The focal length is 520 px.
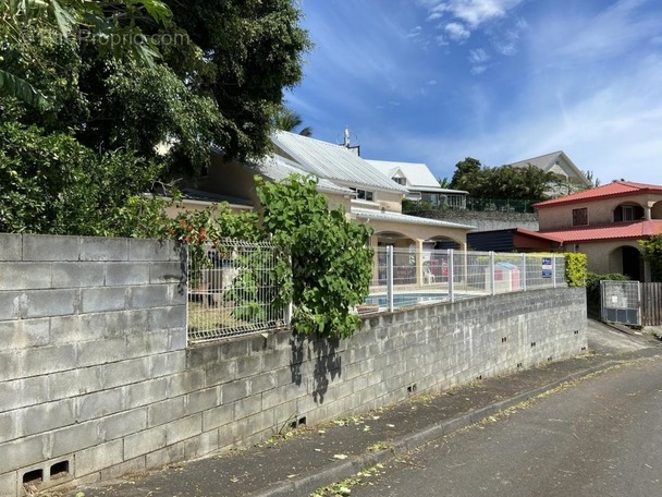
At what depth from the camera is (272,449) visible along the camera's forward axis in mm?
5402

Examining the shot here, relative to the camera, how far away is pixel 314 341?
640 cm

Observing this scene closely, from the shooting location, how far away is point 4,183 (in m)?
4.85

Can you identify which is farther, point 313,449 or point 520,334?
point 520,334

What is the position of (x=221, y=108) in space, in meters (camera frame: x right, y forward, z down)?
(-3.09, 14.73, -3.95)

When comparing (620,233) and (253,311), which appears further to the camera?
(620,233)

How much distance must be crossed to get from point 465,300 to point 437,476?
5.59 metres

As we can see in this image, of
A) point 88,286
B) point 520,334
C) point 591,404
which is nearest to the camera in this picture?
point 88,286

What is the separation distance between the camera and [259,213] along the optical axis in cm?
673

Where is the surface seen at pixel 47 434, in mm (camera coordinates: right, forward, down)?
(-2060, 3791, 1348)

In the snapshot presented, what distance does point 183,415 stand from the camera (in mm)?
4762

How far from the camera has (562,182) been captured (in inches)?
1891

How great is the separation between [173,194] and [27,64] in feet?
8.33

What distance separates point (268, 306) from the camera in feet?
19.6

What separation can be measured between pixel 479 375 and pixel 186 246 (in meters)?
7.82

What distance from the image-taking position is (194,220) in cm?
525

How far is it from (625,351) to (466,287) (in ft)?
34.1

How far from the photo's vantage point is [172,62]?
11.1 meters

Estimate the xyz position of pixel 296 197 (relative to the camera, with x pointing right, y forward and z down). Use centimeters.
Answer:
(-42, 638, -62)

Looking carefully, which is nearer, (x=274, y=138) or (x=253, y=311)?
(x=253, y=311)

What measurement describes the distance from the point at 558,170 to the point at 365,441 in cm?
5227

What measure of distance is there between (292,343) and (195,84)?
8934mm

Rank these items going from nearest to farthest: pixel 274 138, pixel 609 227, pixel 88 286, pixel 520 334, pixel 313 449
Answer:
pixel 88 286 → pixel 313 449 → pixel 520 334 → pixel 274 138 → pixel 609 227
